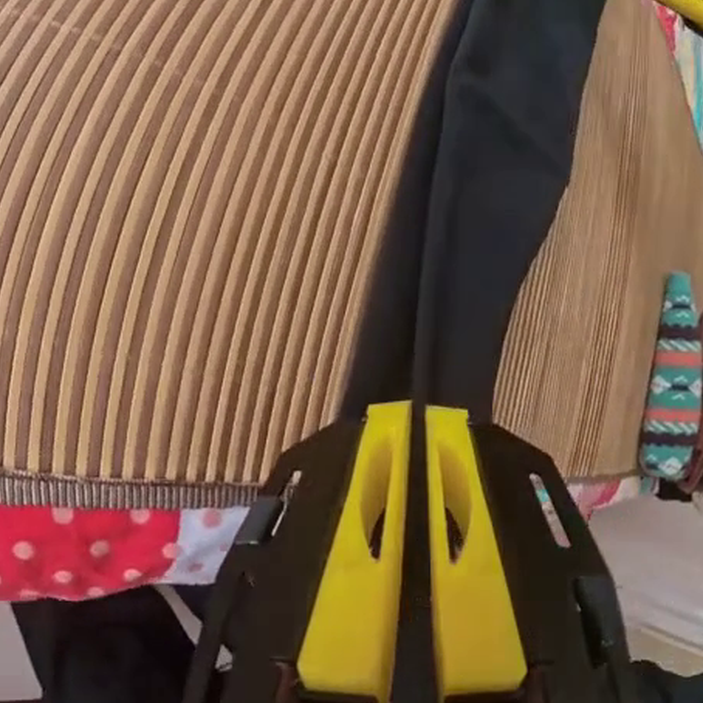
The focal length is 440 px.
<question>So how far away from us is point x=648, y=538 in this picture?</question>
<answer>Maybe 1.855 m.</answer>
<question>At what distance from the camera does point x=669, y=268 appear?</question>
<answer>About 0.558 m from the camera.</answer>
<question>Could you work out the distance between point x=222, y=524 and point x=648, y=538?</question>
<answer>The distance is about 2.521 m.</answer>
<question>How much distance separates the camera from point x=617, y=516?</question>
<answer>1.982 m or so.</answer>
<question>What's the range from the camera to point x=658, y=205?</question>
<answer>0.487 m from the camera.</answer>
<question>please estimate depth for point x=671, y=67</question>
<answer>Estimated at 0.492 m.</answer>
